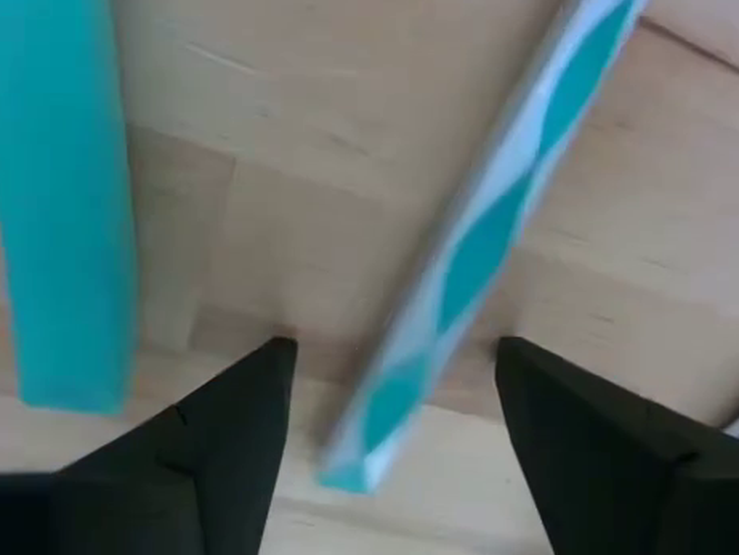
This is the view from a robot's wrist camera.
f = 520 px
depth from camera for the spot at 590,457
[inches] Approx. 3.0in.
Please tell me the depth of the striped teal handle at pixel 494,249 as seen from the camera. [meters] Approx. 0.099m.
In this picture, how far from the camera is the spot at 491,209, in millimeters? Approx. 95mm.
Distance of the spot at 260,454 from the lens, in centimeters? Approx. 8.3cm.
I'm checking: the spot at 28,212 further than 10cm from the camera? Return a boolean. False
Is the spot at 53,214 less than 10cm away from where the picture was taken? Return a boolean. True
